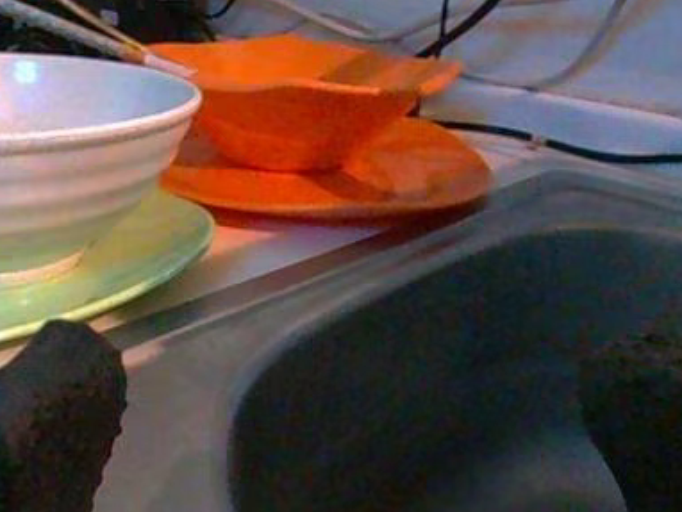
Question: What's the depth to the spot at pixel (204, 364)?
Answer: 0.222 meters

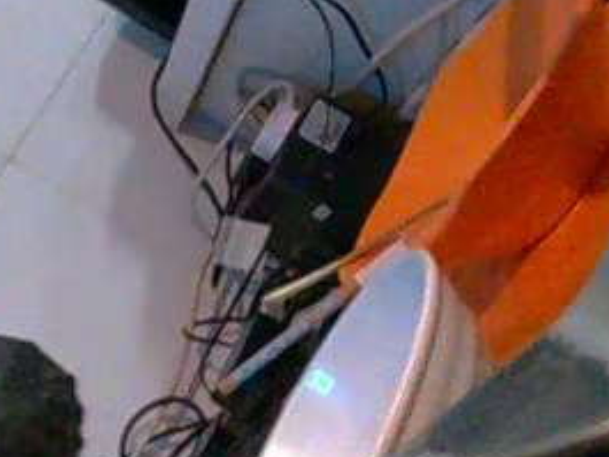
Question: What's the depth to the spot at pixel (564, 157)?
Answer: 0.398 meters

